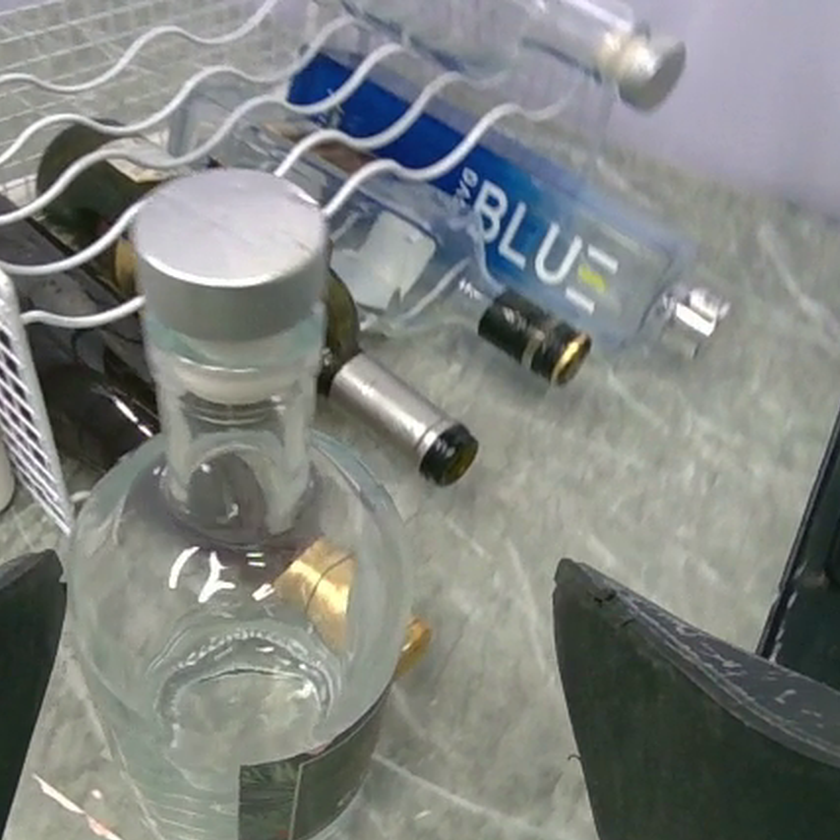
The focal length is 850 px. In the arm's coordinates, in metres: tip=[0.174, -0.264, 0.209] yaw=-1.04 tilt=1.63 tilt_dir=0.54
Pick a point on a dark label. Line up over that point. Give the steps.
Dark label: pixel (298, 791)
Where the gripper would land: (293, 782)
Gap right in the image ≈ 0.001 m
Gap up in the image ≈ 0.008 m
Image right, in the arm's axes = (cos(yaw), sin(yaw)) = (cos(-1.04), sin(-1.04)) = (0.506, -0.862)
Image up, in the arm's axes = (-sin(yaw), cos(yaw)) = (0.862, 0.506)
Move = gap right × image right + gap up × image up = 0.001 × (0.506, -0.862) + 0.008 × (0.862, 0.506) = (0.007, 0.003) m
Target = tip + move = (0.174, -0.264) + (0.007, 0.003) = (0.181, -0.261) m
Distance to move = √(0.007² + 0.003²) = 0.008 m
Lined up already (within 0.02 m)? 0.008 < 0.02, so yes
